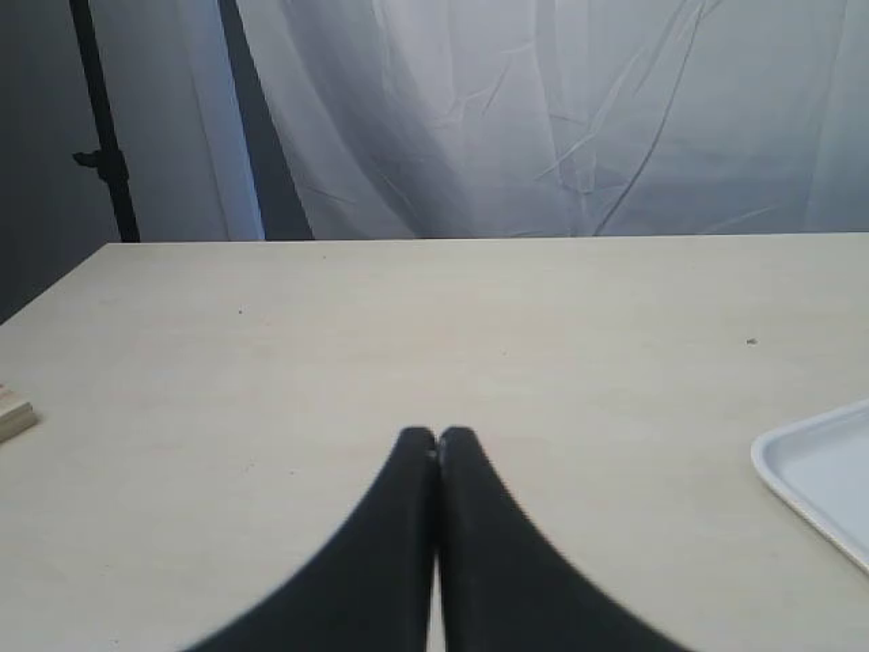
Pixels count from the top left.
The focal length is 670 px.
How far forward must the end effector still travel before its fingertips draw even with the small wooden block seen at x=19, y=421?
around 277 millimetres
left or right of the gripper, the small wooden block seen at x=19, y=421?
left
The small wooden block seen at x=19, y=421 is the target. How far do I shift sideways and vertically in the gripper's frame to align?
left by 267 millimetres; down by 156 millimetres
